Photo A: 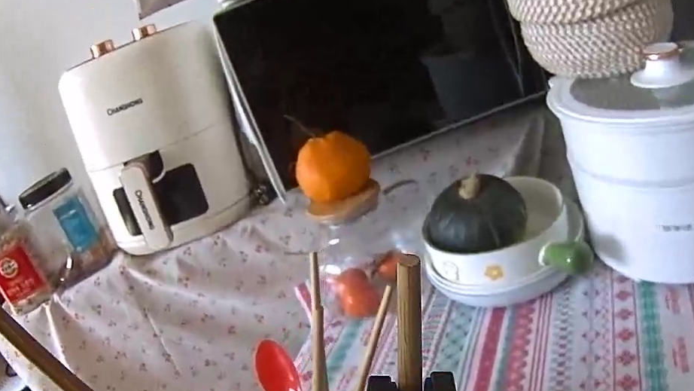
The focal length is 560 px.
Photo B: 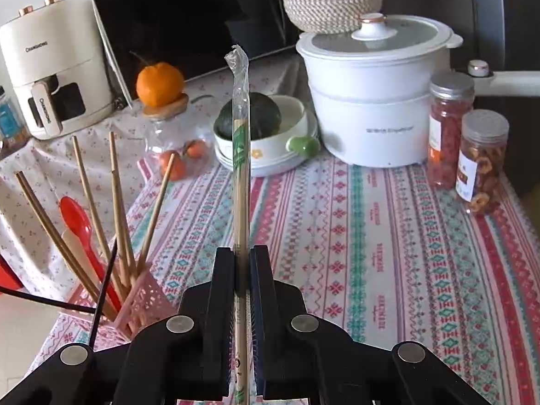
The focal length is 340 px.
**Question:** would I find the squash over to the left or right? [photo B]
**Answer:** Left

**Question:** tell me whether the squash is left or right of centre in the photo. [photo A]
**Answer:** Right

